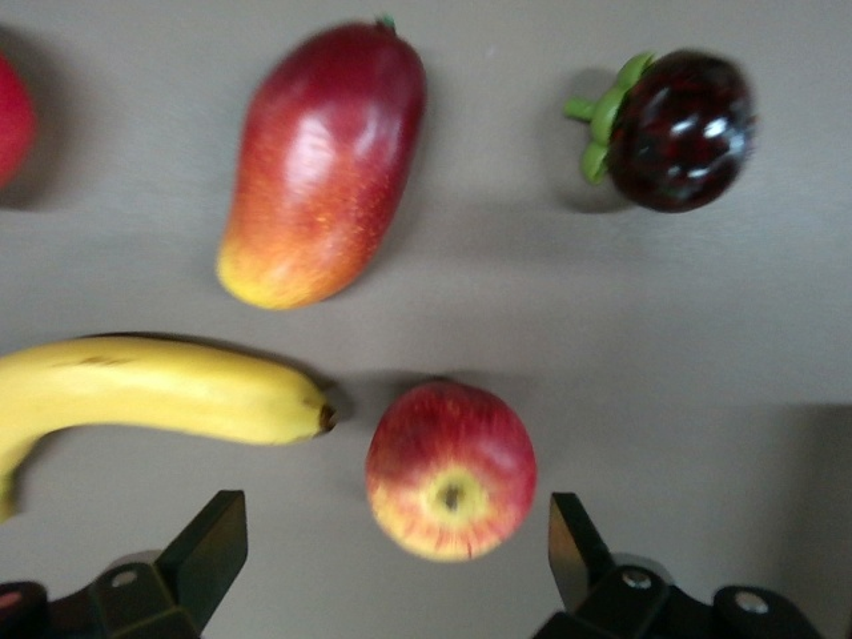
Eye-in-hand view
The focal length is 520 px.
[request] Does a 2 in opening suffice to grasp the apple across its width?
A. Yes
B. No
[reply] B. No
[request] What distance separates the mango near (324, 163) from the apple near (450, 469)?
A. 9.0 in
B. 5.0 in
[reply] B. 5.0 in
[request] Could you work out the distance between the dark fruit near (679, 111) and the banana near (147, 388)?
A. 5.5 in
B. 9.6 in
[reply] B. 9.6 in
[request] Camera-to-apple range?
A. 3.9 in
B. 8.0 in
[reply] B. 8.0 in
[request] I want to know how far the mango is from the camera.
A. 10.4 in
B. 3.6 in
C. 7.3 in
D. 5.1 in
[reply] C. 7.3 in
